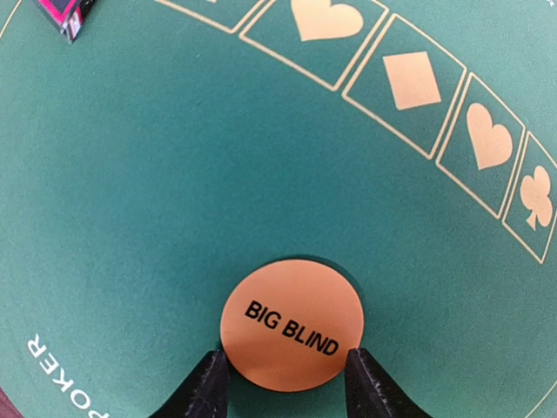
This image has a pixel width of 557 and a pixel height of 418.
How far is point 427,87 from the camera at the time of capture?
106 mm

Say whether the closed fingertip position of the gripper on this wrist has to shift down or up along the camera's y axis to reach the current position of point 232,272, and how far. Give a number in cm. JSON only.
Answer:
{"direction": "up", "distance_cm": 3.3}

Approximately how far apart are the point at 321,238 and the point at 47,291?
108 millimetres

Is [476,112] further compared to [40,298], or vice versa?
[476,112]

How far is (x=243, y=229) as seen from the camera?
0.315 feet

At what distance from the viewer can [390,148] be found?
0.338 feet

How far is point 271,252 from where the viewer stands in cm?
9.7

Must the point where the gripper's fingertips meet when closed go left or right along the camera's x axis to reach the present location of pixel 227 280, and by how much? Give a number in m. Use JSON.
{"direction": "left", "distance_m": 0.020}

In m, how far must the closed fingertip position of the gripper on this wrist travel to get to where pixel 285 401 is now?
0.018

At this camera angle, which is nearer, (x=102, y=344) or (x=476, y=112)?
(x=102, y=344)

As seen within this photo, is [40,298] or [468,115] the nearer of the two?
[40,298]

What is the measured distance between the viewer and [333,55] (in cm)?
10.2

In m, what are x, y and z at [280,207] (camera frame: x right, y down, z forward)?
(-0.001, 0.000, 0.098)

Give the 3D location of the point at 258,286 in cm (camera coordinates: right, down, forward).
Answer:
(-0.8, 2.5, 9.3)

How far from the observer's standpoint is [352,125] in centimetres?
10.2

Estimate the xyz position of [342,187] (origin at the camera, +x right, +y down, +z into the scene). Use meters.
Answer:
(0.020, -0.007, 0.100)

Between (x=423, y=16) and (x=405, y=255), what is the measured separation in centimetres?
11.0

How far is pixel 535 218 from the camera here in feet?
0.363

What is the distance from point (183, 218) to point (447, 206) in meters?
0.099

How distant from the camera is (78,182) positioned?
90mm

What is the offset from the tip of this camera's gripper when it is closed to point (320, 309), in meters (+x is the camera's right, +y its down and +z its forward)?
(0.011, -0.021, 0.001)

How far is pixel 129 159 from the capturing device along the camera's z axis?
93mm

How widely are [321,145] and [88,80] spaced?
9.5 cm

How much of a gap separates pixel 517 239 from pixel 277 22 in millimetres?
144
